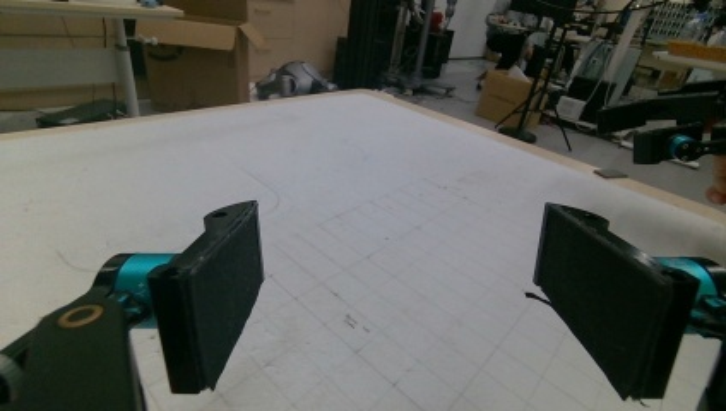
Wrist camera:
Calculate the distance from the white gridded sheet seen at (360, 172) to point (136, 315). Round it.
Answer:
Roughly 30 centimeters.
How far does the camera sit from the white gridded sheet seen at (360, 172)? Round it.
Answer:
I'd estimate 36 centimeters.
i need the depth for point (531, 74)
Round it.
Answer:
It's roughly 306 centimeters from the lens.
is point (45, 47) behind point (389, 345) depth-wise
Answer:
yep
